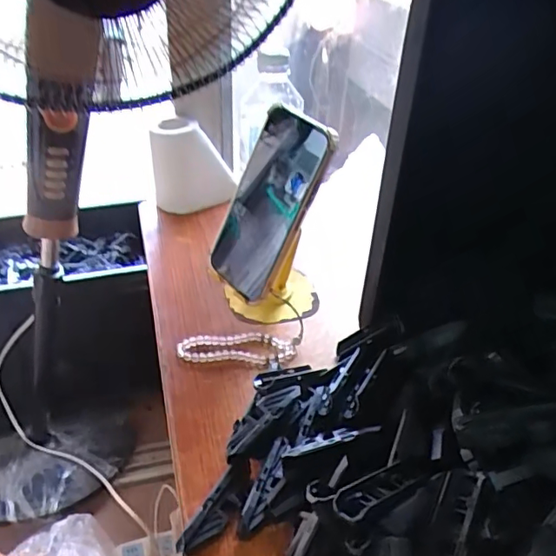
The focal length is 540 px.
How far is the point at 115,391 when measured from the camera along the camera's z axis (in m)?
1.119

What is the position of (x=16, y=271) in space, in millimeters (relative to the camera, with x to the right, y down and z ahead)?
(-562, -14, 1169)

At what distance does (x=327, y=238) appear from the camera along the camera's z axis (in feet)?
3.747

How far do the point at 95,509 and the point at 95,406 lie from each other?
0.808 ft

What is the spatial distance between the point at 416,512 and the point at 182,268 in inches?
14.93

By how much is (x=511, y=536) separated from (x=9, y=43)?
68.6 cm

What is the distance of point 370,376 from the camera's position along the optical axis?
399 millimetres

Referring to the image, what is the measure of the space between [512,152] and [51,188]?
562 mm

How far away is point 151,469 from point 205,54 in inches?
30.92

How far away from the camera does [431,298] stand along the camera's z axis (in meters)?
0.567

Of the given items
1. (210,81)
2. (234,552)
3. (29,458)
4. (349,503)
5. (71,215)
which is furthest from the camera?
(29,458)

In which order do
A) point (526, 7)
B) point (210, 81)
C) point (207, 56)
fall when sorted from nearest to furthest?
point (526, 7) < point (207, 56) < point (210, 81)

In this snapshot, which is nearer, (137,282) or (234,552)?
(234,552)

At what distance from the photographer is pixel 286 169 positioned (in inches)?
18.74

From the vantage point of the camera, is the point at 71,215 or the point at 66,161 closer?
the point at 66,161

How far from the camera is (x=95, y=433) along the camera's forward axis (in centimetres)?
107.3

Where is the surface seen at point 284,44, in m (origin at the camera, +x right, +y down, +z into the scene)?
(0.009, -0.306, 0.712)

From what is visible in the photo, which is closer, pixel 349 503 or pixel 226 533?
pixel 349 503

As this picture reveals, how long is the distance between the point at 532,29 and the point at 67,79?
47.0 cm

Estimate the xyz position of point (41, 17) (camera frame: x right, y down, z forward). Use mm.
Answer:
(-226, -248, 518)

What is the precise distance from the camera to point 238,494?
35.7cm

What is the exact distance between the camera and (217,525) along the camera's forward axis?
1.118ft

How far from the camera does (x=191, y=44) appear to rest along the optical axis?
1.744 ft
